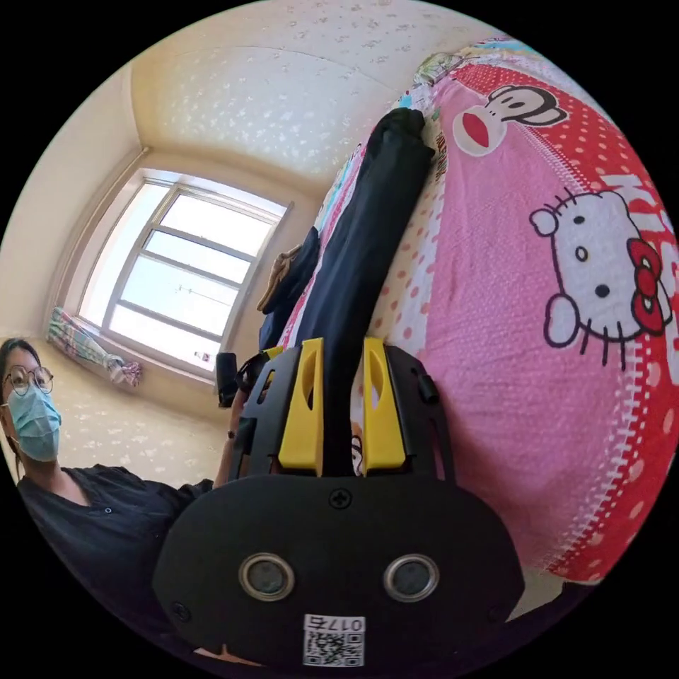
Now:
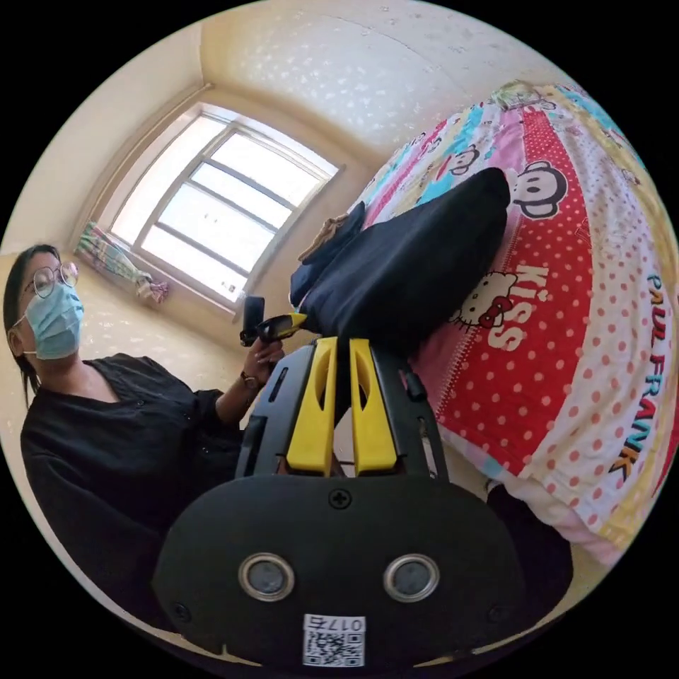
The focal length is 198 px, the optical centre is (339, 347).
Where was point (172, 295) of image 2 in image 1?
[146, 375]
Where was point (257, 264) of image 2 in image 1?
[227, 325]
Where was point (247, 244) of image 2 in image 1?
[214, 306]
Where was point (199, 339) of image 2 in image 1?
[183, 418]
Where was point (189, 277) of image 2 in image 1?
[161, 353]
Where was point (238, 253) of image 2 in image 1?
[205, 318]
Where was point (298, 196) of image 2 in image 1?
[254, 246]
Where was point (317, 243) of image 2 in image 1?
[273, 284]
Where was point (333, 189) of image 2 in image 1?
[286, 230]
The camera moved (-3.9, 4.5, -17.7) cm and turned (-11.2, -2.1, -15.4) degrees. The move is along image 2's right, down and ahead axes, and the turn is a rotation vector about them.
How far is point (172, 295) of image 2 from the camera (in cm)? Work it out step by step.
Match in image 1: (146, 375)
Lens distortion: too large to triangulate
Depth ≈ 150.6 cm
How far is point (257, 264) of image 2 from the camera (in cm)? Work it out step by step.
Match in image 1: (227, 325)
Lens distortion: too large to triangulate
Depth ≈ 185.2 cm
